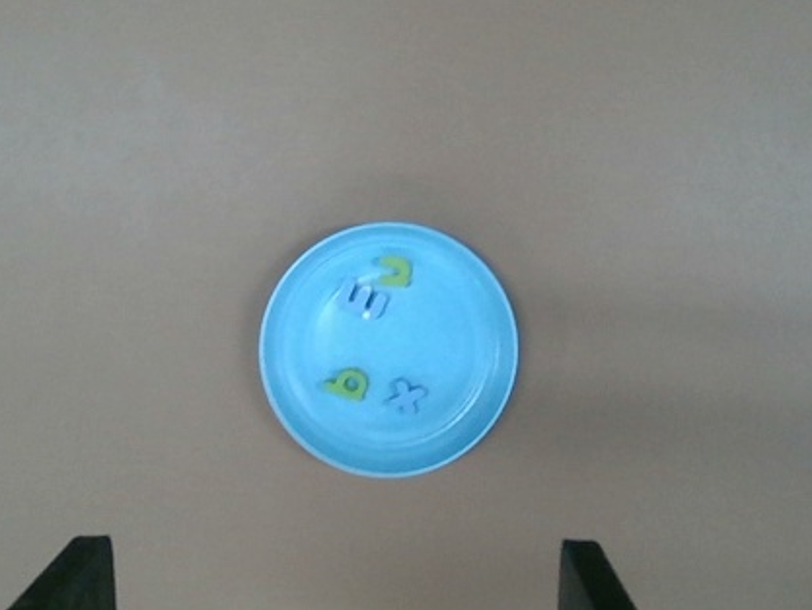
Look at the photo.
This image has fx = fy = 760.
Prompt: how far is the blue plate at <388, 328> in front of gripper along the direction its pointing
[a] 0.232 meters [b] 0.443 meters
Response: [b] 0.443 meters

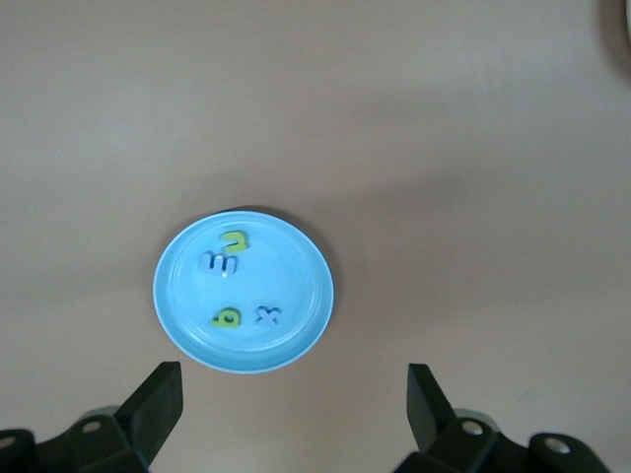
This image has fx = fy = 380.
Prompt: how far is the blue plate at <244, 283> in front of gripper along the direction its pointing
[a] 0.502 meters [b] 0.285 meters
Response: [b] 0.285 meters

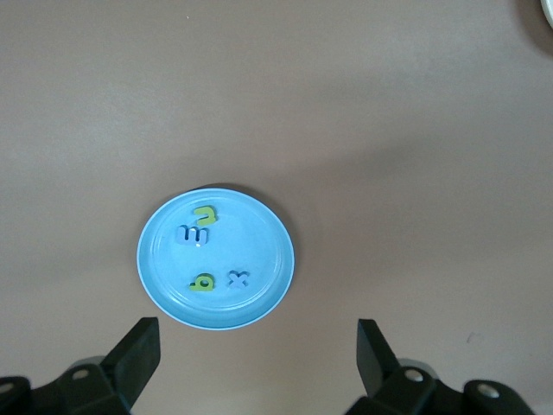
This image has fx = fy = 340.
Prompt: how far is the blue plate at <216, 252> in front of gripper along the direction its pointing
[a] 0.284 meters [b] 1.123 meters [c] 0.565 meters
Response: [a] 0.284 meters

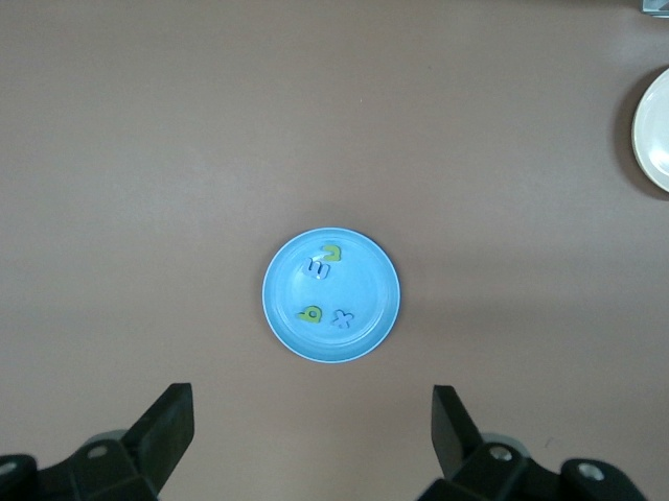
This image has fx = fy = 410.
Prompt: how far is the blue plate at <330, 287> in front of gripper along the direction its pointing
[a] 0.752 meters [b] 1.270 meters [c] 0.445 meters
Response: [c] 0.445 meters

